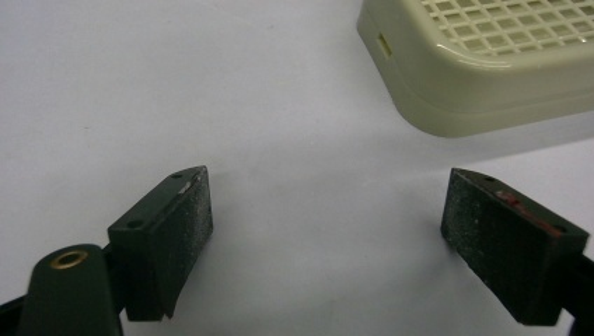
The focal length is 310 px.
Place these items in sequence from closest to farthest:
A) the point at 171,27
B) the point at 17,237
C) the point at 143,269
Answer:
the point at 143,269
the point at 17,237
the point at 171,27

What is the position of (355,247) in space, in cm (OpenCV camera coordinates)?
(1.9, 2.5, 9.8)

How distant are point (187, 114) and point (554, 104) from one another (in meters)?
0.143

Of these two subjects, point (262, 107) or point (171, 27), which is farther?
point (171, 27)

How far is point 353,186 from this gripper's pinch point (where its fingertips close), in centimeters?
1.2

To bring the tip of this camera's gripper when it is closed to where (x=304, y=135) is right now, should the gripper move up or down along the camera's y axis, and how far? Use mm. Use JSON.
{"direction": "up", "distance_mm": 20}

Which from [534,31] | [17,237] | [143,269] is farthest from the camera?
[534,31]

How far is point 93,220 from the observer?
0.103m

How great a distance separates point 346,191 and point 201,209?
5.0 cm

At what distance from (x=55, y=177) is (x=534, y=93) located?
17.4 cm

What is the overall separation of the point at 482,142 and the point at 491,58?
0.035 m

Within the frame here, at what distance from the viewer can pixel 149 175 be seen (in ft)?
0.364

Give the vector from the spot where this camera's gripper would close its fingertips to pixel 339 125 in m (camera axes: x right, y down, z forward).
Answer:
(0.007, -0.025, 0.008)

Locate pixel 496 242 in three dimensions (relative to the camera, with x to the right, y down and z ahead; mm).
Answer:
(46, 17, 70)

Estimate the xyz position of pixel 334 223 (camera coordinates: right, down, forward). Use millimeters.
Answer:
(12, 18, 102)

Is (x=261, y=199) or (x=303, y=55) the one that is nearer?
(x=261, y=199)

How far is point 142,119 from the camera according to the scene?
0.404 feet

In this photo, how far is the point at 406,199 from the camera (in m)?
0.106

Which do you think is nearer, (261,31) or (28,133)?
(28,133)

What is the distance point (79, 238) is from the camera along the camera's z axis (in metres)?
0.100

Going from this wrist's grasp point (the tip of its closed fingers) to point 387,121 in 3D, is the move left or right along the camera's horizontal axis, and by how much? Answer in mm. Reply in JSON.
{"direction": "right", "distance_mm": 27}

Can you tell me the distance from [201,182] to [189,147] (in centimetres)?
3.8

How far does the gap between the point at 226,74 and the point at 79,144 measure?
6.5 cm

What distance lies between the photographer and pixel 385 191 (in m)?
0.108

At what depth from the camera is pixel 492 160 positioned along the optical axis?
0.114 metres

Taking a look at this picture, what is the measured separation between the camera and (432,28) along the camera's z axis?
0.333ft

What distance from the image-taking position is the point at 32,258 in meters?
0.097
